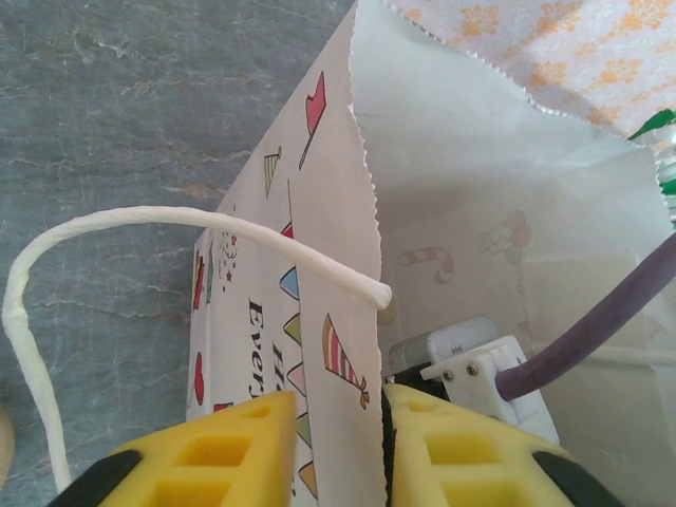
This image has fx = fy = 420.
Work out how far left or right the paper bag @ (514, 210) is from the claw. right by 8.5 cm
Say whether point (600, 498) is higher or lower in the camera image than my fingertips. lower
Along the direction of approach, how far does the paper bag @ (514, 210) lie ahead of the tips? 12.2 cm
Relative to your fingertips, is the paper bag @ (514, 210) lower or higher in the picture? higher
